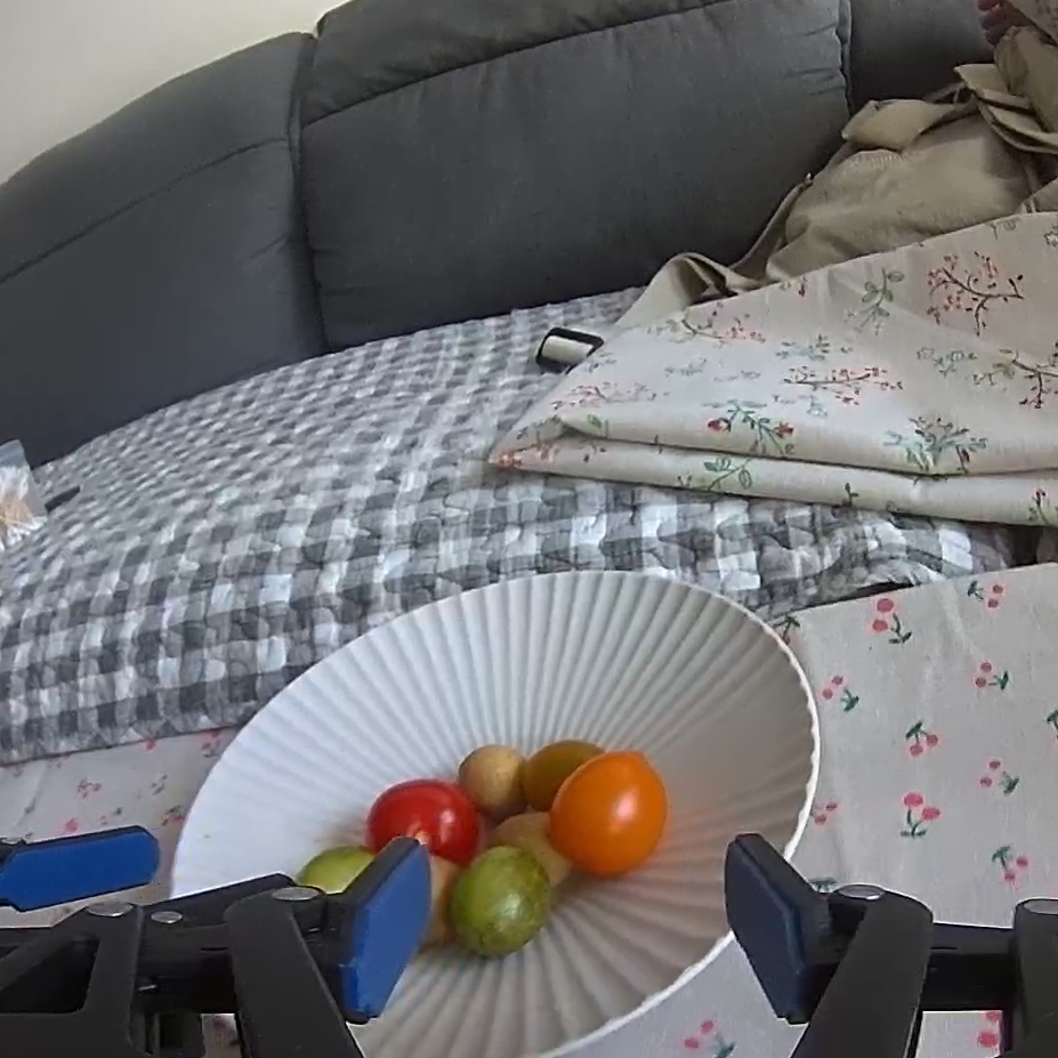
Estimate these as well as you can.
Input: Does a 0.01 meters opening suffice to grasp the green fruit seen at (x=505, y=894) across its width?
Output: no
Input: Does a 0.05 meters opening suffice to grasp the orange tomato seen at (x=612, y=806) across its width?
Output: yes
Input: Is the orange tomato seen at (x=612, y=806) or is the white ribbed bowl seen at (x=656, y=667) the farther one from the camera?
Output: the white ribbed bowl
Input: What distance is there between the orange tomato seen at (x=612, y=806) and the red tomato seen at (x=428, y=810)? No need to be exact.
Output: 6 centimeters
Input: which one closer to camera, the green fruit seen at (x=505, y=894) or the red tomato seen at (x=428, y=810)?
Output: the green fruit
